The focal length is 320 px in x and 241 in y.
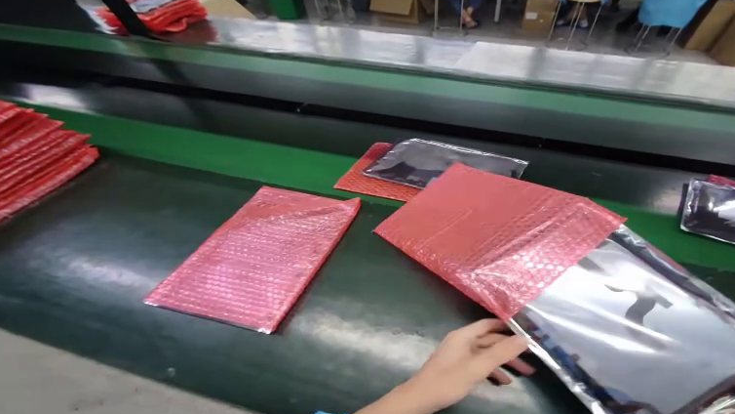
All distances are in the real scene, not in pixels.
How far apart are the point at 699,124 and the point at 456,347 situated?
91.6 centimetres

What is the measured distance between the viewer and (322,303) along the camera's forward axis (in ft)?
1.40

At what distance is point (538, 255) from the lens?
300mm

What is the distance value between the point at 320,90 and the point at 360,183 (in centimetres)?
53.0

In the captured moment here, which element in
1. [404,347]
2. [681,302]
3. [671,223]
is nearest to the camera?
[681,302]

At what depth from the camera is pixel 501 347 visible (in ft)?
0.80

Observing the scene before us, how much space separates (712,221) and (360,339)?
59.8cm

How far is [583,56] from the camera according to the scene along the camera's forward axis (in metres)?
2.68

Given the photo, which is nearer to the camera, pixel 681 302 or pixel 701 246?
pixel 681 302

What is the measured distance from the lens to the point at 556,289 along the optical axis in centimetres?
27.8

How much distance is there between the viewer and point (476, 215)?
389 mm

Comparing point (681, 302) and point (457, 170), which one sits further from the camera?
point (457, 170)

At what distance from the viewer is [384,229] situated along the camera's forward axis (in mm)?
490

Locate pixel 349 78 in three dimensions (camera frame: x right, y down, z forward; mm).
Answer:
(-37, -454, 981)

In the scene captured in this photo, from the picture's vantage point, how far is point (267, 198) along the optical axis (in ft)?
1.93

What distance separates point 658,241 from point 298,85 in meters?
1.00

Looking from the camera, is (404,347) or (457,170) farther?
(457,170)

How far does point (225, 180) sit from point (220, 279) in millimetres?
264

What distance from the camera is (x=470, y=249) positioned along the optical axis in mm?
345

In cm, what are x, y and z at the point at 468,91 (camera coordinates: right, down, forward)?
(26.6, -39.4, 87.1)

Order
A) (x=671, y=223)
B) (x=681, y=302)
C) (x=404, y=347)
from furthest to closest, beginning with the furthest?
(x=671, y=223)
(x=404, y=347)
(x=681, y=302)

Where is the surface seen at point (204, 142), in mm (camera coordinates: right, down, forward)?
(-336, -174, 820)

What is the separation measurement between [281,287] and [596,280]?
380mm
